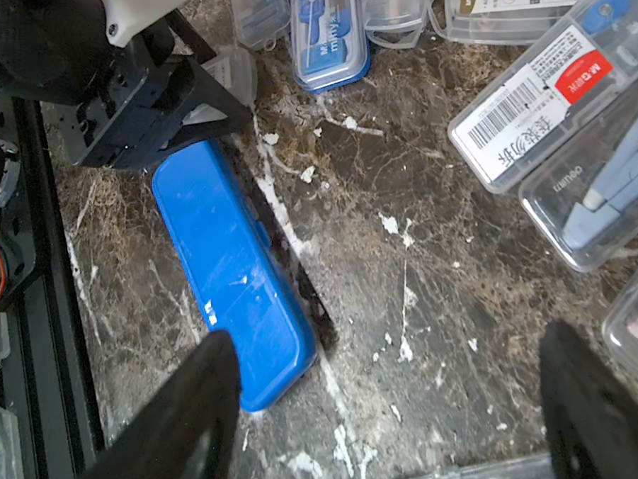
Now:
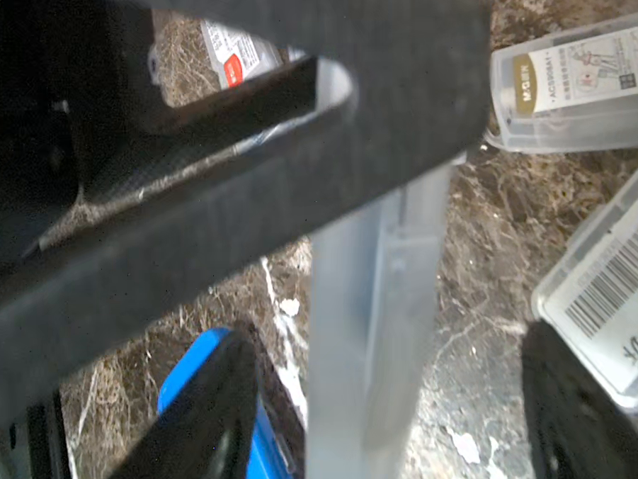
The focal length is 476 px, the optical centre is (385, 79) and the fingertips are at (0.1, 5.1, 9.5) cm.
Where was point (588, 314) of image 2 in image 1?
[481, 134]
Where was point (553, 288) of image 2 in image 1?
[462, 119]
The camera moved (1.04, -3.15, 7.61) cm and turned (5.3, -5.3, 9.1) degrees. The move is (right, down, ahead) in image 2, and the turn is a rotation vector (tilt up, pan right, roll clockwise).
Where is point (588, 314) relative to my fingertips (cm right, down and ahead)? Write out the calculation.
Match in image 1: (481, 134)
Lens distortion: small
Corrected for the turn = (481, 134) rotated by (-5.3, 5.3, -9.1) degrees = (541, 161)
Shift in y = 161 − 314 = -153 px
Pixels from centre = 161 − 79 = 82 px
Depth = (focal length × move down − pixels from centre × move ahead) ÷ shift = (476 × (-3.15) − 82 × 7.61) ÷ (-153) = (-1499.4 − 624.02) ÷ (-153) = -2123.42 ÷ (-153) = 13.9 cm
Right of the camera ≈ 5.9 cm
Down from the camera ≈ 6.4 cm
From the fingertips = (right, down, depth) − fingertips = (5.9, 6.4, 13.9) − (0.1, 5.1, 9.5) = (5.8, 1.3, 4.4) cm
Between the fingers? no
